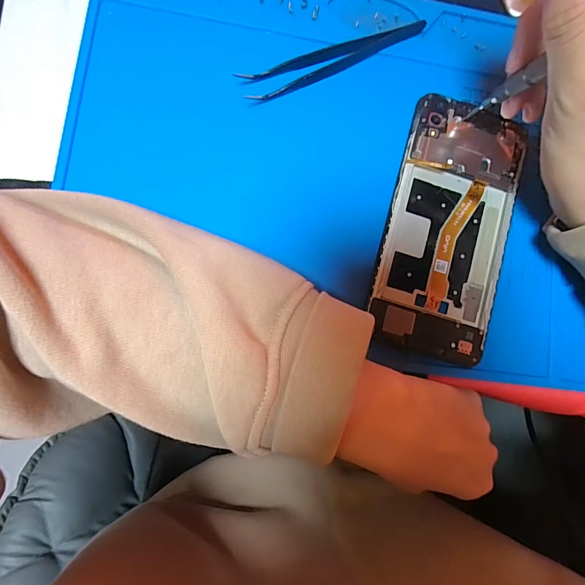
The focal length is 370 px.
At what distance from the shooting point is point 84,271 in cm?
14.5

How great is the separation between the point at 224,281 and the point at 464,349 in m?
0.138

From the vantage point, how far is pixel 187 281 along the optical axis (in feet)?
0.479

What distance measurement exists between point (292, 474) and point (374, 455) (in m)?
0.207

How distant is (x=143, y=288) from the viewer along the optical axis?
0.151 m

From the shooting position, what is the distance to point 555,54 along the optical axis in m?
0.152

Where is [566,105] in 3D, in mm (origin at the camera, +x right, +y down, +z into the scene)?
(117, -80, 159)

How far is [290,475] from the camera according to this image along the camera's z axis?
0.352 meters

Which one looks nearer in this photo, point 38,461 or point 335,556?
point 335,556

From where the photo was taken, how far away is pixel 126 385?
145mm

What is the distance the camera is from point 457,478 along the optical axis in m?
0.202

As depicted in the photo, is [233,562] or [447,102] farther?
[233,562]

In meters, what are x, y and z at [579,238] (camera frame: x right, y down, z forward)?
(0.145, -0.027, 0.188)

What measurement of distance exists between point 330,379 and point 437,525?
0.229 metres

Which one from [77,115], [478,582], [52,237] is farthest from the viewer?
[478,582]

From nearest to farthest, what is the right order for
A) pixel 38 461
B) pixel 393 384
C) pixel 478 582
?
pixel 393 384, pixel 478 582, pixel 38 461

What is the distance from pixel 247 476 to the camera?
36.0cm

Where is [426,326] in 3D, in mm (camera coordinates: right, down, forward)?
(74, 18, 204)

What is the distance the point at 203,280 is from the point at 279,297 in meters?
0.034

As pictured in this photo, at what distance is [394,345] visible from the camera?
0.202 metres

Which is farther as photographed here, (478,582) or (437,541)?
(437,541)

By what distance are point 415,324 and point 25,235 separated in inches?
7.30

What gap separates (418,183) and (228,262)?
0.418 ft
